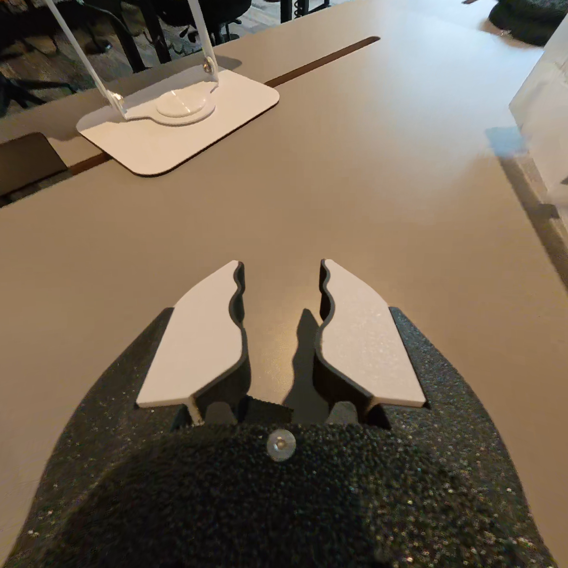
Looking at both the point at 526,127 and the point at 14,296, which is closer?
the point at 14,296

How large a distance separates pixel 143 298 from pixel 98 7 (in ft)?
5.016

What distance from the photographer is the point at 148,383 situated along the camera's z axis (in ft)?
0.213

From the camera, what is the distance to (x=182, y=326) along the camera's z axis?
8.3 centimetres

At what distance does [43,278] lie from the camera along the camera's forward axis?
19.6 centimetres

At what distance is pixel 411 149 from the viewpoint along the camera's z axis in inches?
10.78

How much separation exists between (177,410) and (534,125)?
35.7 centimetres

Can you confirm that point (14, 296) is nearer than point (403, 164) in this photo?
Yes

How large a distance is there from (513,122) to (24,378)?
549 mm

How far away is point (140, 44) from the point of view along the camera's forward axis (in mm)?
2287

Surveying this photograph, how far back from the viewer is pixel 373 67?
37.0 centimetres

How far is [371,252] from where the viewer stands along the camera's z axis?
0.680ft

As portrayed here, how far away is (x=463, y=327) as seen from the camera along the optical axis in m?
0.175

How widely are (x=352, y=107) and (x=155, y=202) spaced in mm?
278

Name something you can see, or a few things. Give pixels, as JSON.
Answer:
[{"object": "clear box", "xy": [550, 123]}]

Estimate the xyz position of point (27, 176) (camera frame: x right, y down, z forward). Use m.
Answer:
(-0.274, -0.114, 0.254)

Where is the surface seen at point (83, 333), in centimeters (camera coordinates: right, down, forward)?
(-14.7, 3.6, 17.4)

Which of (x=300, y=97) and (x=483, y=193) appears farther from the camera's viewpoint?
(x=300, y=97)
